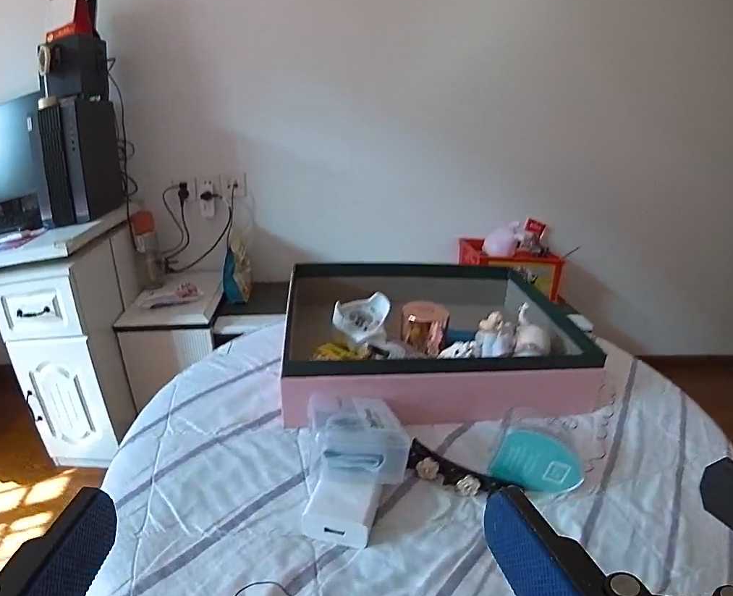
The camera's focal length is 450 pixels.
How far does the pink box located at (444, 392) lie from the point of view of this shot? No need to be exact. Tell me briefly. -> 13 inches or so.
depth from camera for the white charger located at (341, 513)
No need to be exact. Tell me briefly. -> The camera is 9 inches from the white charger located at (341, 513).
I want to know how far the spot at pixel (27, 320) is from the camera. No need to be exact. Tell me briefly. -> Somewhere near 36 inches.
